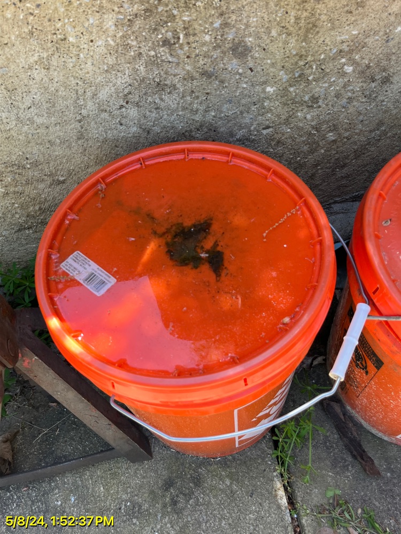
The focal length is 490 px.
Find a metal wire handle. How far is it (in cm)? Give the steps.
Pixel: (332, 374)
Edges: (168, 440), (369, 309)
Apparent span = √((369 - 168)² + (440 - 309)²) = 240 px
Physical span ≈ 24.8 cm
Depth = focal length · physical span / apparent span = 490 · 24.8 / 240 = 50.6 cm
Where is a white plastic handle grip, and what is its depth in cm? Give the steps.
Pixel: (349, 342)
Edges: (334, 379), (365, 304)
Apparent span = √((365 - 334)² + (379 - 304)²) = 81 px
Physical span ≈ 8.3 cm
Depth = focal length · physical span / apparent span = 490 · 8.3 / 81 = 50.2 cm
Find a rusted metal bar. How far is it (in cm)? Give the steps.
Pixel: (78, 394)
Edges: (18, 336), (147, 459)
Apparent span = √((147 - 18)² + (459 - 336)²) = 178 px
Physical span ≈ 22.9 cm
Depth = focal length · physical span / apparent span = 490 · 22.9 / 178 = 63.0 cm
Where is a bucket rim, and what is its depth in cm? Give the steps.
Pixel: (247, 365)
Edges: (38, 258), (331, 295)
Apparent span = √((331 - 38)² + (295 - 258)²) = 295 px
Physical span ≈ 30.8 cm
Depth = focal length · physical span / apparent span = 490 · 30.8 / 295 = 51.2 cm
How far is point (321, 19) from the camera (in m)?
0.591
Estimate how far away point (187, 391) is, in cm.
47.6
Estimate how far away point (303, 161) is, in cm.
76.8
